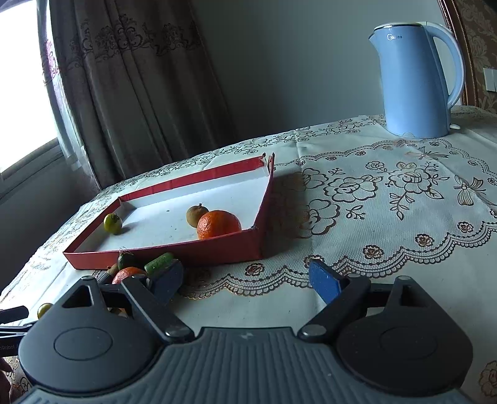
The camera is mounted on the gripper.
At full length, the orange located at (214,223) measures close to 39 millimetres.
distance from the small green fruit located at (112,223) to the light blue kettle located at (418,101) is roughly 576 millimetres
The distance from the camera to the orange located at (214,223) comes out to 209 millimetres.
